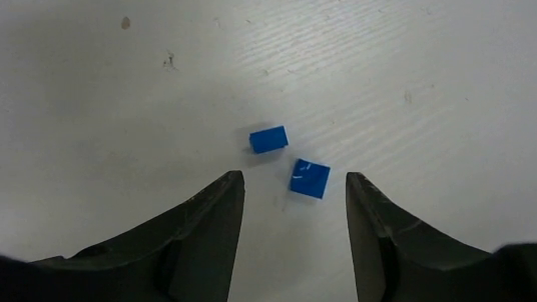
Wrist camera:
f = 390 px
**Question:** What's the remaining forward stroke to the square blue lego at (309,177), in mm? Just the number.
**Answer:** 21

